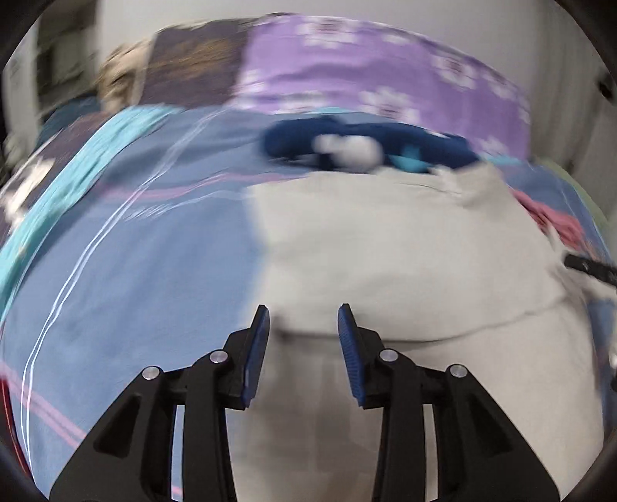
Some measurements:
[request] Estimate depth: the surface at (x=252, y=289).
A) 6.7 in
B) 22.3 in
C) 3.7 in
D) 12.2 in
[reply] A
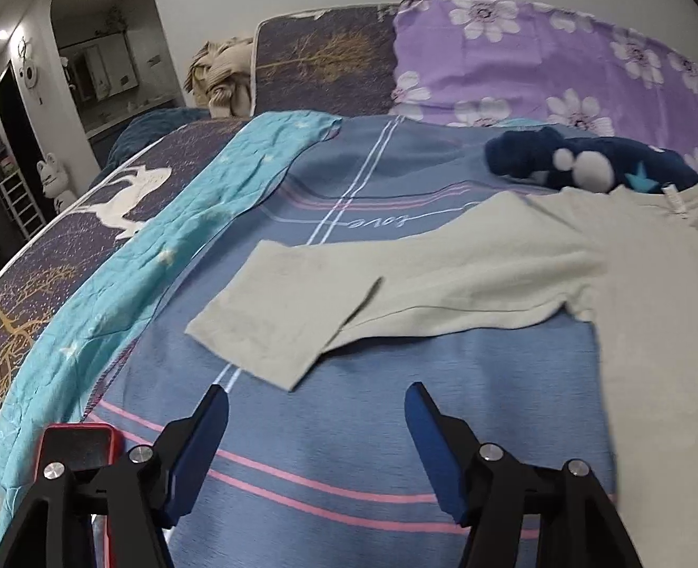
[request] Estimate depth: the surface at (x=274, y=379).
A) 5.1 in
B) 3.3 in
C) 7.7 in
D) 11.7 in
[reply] C
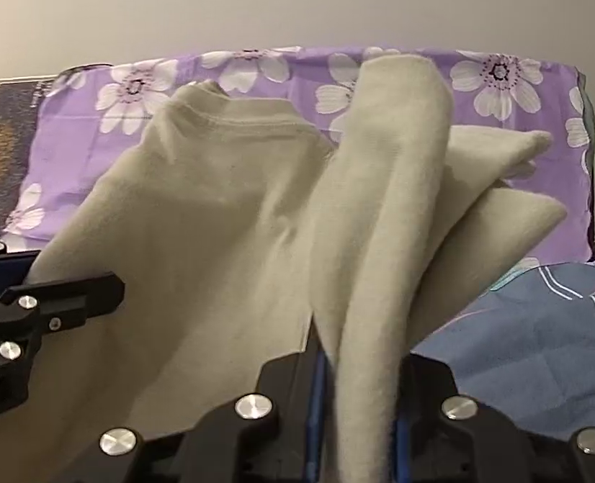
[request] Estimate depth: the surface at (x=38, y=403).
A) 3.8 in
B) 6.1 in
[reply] B
